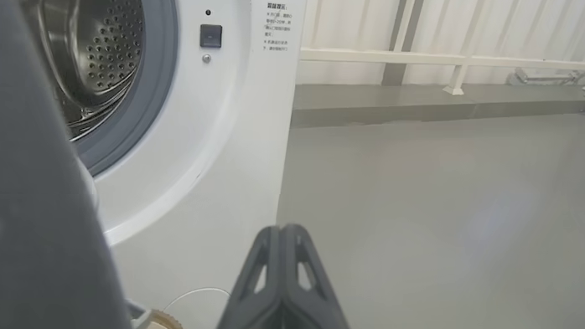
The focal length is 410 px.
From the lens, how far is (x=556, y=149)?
4.798ft

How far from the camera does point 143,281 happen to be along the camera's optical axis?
50.1cm

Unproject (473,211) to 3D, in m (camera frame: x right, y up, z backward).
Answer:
(0.457, -0.119, -1.050)

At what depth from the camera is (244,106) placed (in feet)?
1.444

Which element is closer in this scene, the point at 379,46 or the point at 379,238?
the point at 379,238

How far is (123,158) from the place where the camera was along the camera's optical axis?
1.410 ft

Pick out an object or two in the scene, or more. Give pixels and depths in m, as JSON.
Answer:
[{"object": "white railing", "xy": [468, 52], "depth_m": 1.452}]

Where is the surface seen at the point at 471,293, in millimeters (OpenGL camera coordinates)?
(344, -249, -799)

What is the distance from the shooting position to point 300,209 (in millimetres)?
967

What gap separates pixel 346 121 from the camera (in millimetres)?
1435

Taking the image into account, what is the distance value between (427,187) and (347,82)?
24.46 inches

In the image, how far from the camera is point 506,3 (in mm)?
1403

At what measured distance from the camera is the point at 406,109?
1.466 m

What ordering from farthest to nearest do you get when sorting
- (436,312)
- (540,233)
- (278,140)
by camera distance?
(540,233) > (436,312) > (278,140)

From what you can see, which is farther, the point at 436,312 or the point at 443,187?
the point at 443,187

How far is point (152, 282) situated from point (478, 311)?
1.916ft

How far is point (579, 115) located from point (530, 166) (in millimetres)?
772

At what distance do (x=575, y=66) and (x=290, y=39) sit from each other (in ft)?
5.563
